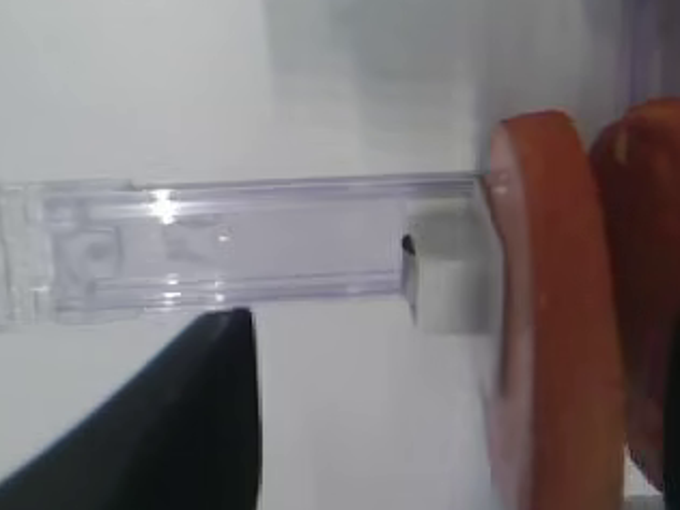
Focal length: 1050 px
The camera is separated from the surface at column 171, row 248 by 11.4 in.
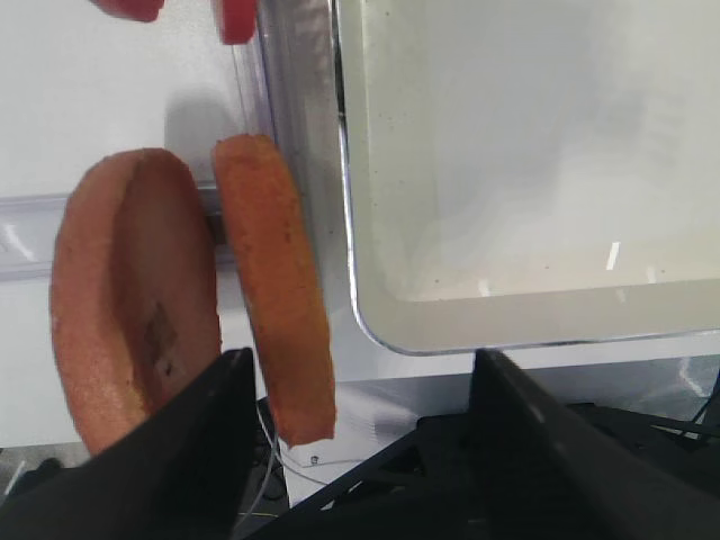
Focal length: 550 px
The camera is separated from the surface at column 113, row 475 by 2.8 in.
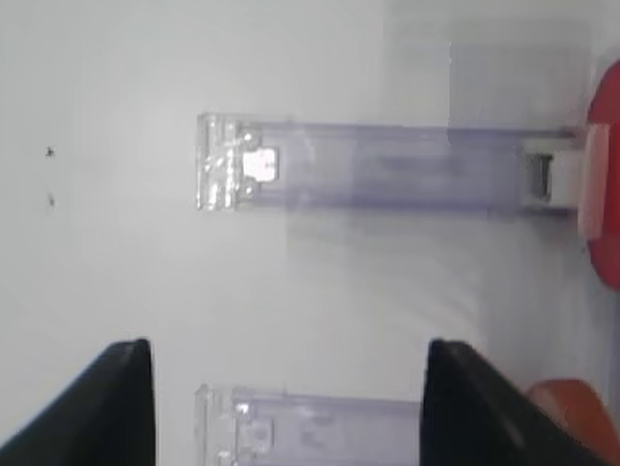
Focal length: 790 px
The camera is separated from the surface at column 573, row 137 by 11.8 in.
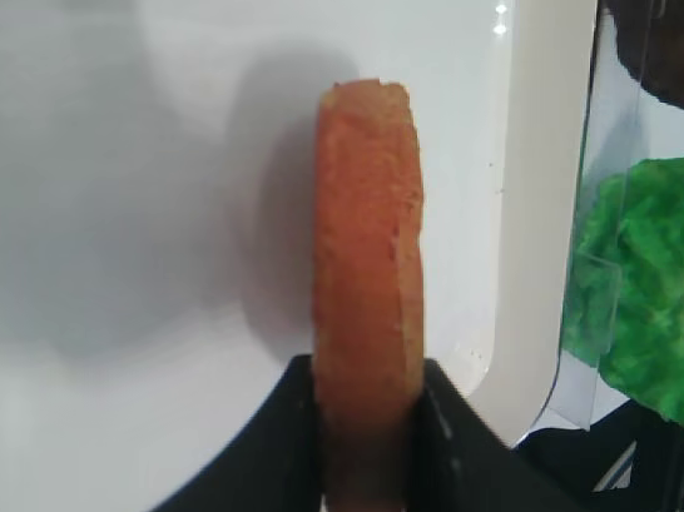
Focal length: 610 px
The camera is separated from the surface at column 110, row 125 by 5.3 in.
